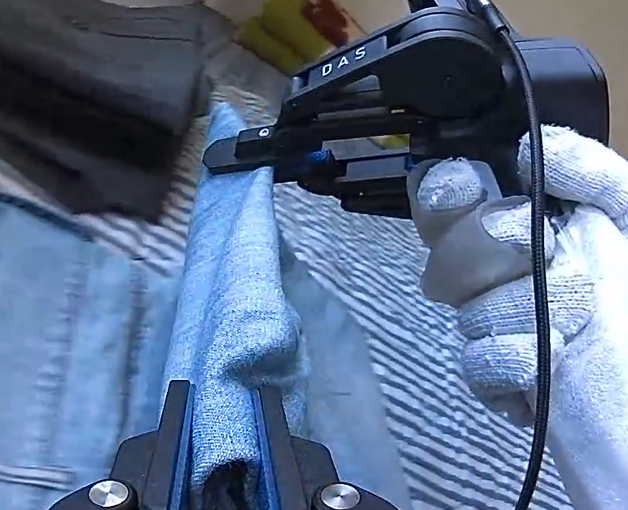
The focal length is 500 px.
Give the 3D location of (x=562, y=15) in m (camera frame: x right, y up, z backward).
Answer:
(1.107, 1.002, -1.793)

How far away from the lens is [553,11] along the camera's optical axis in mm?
1786

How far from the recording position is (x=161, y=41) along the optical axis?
45.9 cm

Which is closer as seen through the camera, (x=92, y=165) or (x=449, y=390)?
(x=92, y=165)

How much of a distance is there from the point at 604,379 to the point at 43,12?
0.478 metres

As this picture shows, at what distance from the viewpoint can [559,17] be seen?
1797 millimetres

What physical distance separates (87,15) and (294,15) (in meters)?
1.120

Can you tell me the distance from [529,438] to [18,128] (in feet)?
2.303

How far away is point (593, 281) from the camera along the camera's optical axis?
0.164m

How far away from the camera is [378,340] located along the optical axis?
1.729 ft

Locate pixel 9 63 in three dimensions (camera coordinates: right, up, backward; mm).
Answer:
(-225, 150, -312)

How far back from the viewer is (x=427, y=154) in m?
0.193

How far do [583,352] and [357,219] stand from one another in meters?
0.656

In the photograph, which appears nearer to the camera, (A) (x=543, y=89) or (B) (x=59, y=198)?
(A) (x=543, y=89)

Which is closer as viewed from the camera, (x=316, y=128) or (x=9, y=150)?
(x=316, y=128)

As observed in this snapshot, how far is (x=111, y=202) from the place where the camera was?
14.09 inches

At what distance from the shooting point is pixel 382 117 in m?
0.185

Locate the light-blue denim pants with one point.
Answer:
[26, 362]
